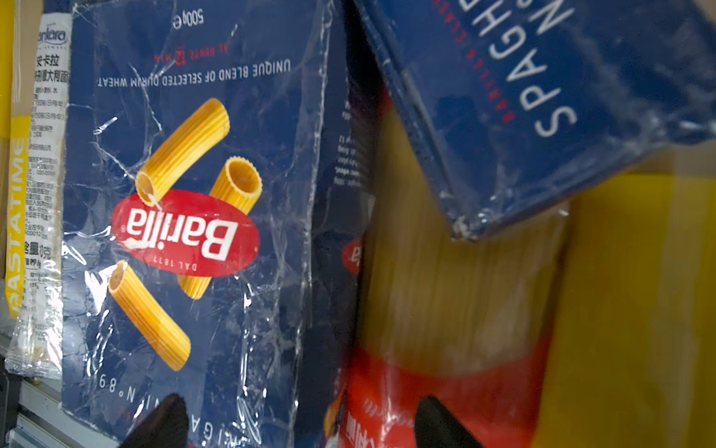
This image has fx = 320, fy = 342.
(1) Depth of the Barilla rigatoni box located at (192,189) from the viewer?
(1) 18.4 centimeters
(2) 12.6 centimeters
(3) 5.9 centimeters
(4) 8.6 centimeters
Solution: 2
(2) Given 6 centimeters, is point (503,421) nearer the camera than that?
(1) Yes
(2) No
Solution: 2
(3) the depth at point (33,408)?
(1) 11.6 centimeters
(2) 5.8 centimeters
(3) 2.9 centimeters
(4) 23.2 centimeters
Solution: 4
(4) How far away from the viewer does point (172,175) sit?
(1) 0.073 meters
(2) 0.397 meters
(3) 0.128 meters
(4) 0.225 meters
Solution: 3
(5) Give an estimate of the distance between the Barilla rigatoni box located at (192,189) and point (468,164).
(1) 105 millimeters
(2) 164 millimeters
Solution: 1
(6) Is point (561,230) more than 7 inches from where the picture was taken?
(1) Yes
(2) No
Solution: 2
